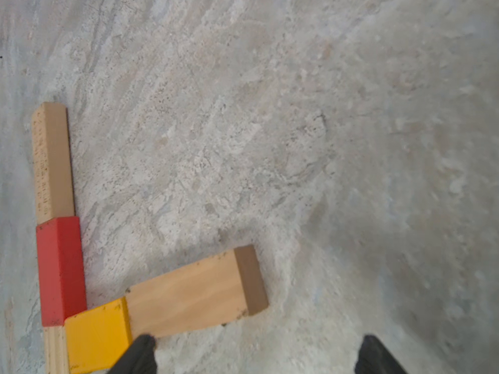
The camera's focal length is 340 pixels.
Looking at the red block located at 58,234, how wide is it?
0.030 meters
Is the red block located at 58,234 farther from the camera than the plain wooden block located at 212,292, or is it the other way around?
the red block
